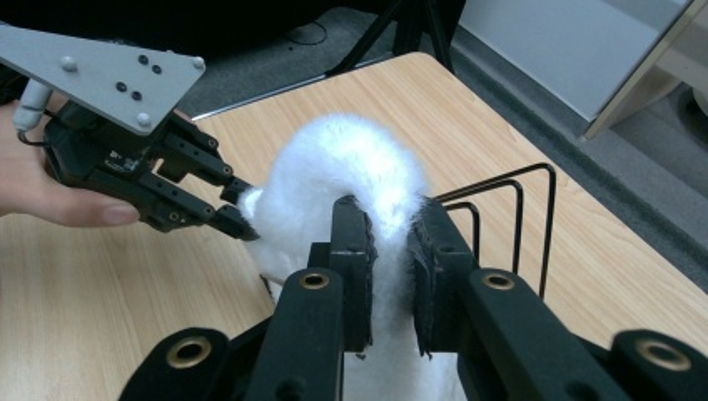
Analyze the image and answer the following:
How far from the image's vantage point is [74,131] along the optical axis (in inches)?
7.50

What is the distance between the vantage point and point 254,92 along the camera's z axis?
1380mm

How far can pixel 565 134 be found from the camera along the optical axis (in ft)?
4.372

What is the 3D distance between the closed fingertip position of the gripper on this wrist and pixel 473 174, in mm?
340

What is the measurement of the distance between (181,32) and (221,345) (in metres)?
1.528

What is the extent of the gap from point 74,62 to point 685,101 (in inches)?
80.96

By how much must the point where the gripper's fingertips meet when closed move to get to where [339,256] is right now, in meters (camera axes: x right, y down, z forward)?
(-0.012, 0.005, -0.035)

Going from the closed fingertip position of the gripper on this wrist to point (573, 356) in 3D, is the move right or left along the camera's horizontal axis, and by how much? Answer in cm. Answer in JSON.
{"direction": "right", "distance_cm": 2.2}

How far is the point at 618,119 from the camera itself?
1.374m

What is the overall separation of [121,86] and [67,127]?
4.8 cm

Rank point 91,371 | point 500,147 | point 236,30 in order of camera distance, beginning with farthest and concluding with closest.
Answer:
point 236,30 > point 500,147 > point 91,371

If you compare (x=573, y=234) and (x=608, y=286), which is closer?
(x=608, y=286)

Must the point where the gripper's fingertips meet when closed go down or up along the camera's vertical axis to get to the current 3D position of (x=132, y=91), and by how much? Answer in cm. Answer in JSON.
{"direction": "up", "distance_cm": 5.8}

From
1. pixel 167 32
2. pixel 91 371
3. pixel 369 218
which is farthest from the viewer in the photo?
pixel 167 32

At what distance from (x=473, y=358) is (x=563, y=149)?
58.35 inches

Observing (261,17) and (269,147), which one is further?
(261,17)

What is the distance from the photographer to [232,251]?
0.348 metres

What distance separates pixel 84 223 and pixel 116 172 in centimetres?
3.4

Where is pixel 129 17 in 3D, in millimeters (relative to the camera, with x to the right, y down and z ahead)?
(-732, -596, 1177)

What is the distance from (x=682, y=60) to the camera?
102.6 centimetres

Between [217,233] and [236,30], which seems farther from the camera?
[236,30]

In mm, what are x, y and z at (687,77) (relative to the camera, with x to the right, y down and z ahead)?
(955, -350, 1034)

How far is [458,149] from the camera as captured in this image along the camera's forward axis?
446 millimetres

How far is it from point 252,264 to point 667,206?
1395 mm

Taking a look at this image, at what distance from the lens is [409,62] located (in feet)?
1.785

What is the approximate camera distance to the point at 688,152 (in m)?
1.327

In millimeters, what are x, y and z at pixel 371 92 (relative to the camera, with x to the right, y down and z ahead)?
(25, -147, 498)
